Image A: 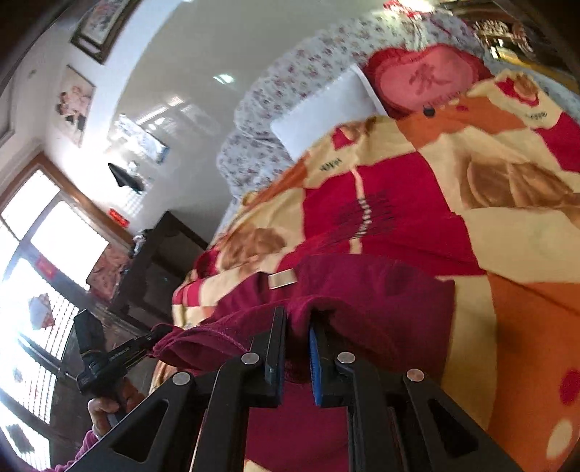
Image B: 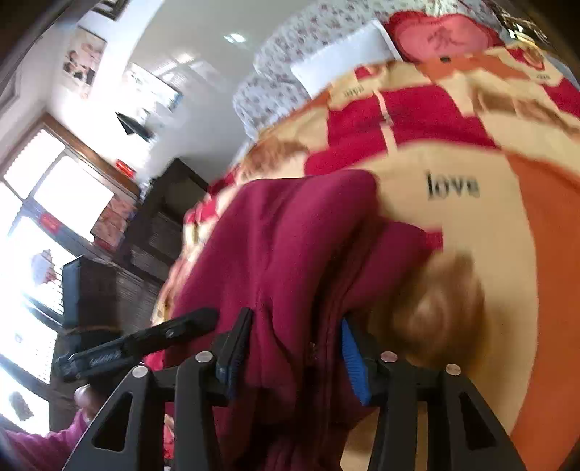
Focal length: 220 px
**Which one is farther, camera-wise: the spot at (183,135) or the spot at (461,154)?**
The spot at (183,135).

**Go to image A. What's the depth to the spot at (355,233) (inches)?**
12.2 inches.

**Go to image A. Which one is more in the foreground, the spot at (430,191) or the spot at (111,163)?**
The spot at (430,191).

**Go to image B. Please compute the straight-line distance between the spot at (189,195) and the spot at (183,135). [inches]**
26.9 inches.

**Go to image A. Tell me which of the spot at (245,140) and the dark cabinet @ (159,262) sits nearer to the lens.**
The spot at (245,140).

